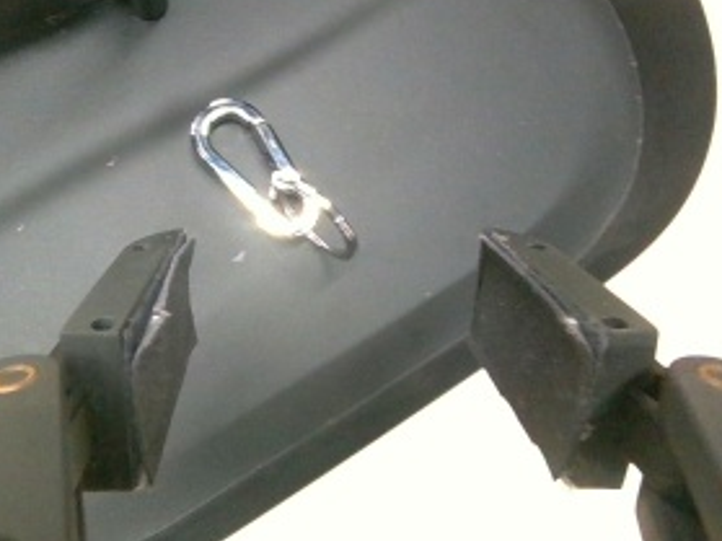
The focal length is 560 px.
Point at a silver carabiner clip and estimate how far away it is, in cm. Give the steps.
Location: (288, 210)
Endpoints: (207, 110), (335, 256)
Size in pixels = sqrt((335 - 207)^2 + (256 - 110)^2) = 194 px
Physical size ≈ 6.1 cm
Depth = focal length * physical size / size in pixels = 560 * 6.1 / 194 = 17.6 cm
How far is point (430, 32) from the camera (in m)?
0.19
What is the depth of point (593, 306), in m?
0.07
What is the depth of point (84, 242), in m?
0.17
